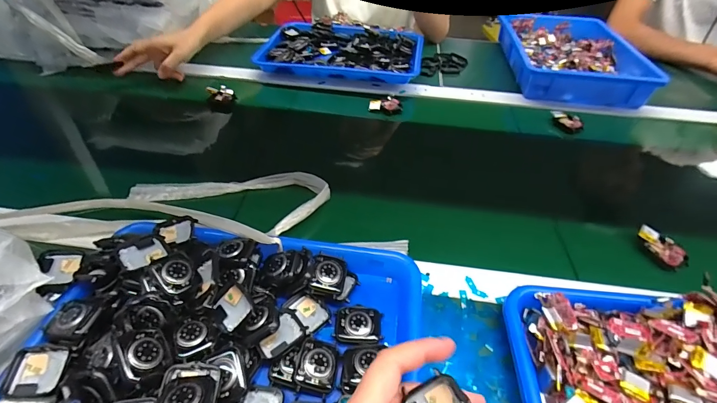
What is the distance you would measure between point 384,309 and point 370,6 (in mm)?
836

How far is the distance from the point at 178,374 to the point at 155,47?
58.2 centimetres

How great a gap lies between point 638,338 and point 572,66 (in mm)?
624

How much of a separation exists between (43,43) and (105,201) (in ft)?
1.63

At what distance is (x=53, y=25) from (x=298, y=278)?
2.251 feet

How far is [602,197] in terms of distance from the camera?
3.717ft

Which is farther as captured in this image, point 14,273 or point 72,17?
point 72,17

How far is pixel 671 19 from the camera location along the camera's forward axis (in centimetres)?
89.7

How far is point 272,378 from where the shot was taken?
1.014 feet

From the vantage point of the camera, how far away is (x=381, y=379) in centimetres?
20.3

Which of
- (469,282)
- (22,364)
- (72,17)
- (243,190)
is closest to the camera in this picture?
(22,364)

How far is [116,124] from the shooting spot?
756 mm

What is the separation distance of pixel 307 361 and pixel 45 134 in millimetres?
1066

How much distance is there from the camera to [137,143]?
828mm

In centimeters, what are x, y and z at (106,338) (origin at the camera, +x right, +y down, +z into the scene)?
(-20.8, 11.3, 29.6)

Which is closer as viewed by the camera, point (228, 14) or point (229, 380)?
point (229, 380)

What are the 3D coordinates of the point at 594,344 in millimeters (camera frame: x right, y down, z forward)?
(198, 120, 302)

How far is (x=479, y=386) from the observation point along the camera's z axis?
31.9 centimetres

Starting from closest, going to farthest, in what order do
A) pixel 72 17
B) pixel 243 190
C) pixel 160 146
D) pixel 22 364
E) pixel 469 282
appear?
pixel 22 364 → pixel 469 282 → pixel 243 190 → pixel 72 17 → pixel 160 146

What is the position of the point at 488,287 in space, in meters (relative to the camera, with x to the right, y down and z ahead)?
(0.142, 0.094, 0.392)

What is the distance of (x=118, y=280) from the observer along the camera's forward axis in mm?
336

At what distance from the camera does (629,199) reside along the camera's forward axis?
1.15 metres
